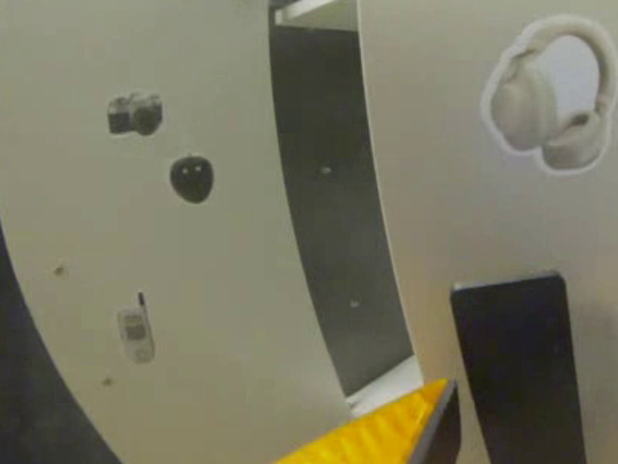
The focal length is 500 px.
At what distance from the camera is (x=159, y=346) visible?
0.37 m

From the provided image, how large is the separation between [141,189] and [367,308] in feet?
0.95

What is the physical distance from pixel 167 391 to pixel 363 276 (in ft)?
0.85

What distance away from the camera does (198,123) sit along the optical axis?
1.265 feet

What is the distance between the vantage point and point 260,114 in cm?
42.3

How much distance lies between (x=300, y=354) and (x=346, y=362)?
0.252ft

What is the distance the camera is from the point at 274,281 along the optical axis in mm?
439

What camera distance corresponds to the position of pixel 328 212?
494 mm

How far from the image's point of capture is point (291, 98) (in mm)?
452

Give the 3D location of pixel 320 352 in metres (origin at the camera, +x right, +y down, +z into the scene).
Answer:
(0.004, 0.129, 0.468)

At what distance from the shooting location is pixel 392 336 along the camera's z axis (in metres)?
0.57

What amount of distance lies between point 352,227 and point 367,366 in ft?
0.58

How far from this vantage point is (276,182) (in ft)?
1.44

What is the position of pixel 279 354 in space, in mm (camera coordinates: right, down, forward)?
(-34, 122, 439)

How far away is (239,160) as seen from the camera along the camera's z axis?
0.41m

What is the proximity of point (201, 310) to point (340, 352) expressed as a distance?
6.92 inches

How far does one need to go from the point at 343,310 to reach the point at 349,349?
1.96 inches

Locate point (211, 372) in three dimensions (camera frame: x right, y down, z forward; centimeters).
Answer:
(-9.1, 12.8, 39.6)
